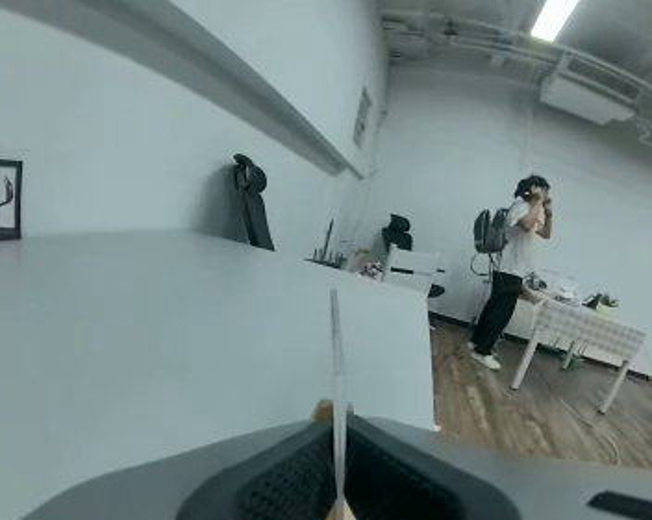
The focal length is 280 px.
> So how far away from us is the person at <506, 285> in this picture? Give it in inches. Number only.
76.7
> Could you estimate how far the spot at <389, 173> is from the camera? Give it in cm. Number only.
292.2
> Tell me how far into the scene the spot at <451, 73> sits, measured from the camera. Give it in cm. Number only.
259.4
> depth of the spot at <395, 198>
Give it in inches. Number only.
115.1
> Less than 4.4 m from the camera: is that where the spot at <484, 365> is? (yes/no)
yes
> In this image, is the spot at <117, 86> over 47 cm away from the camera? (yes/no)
yes
